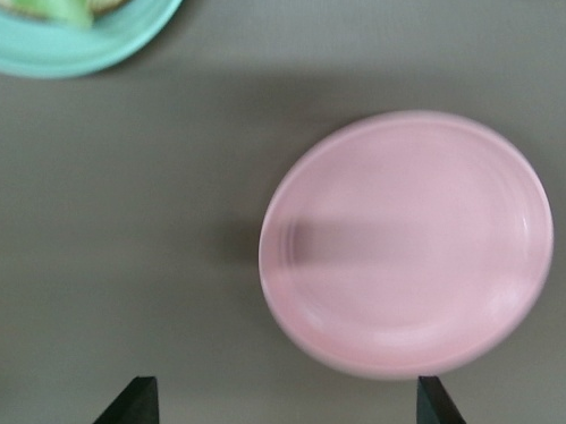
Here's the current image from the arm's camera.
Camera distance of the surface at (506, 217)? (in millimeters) 291 mm.
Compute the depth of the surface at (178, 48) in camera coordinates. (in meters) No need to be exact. That's 0.27 m.
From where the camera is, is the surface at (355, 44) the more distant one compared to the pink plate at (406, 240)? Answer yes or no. no
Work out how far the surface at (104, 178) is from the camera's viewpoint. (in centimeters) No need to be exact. 31 cm.
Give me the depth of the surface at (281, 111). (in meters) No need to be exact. That's 0.28 m.
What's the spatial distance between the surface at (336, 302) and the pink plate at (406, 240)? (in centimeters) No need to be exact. Roughly 7 cm.
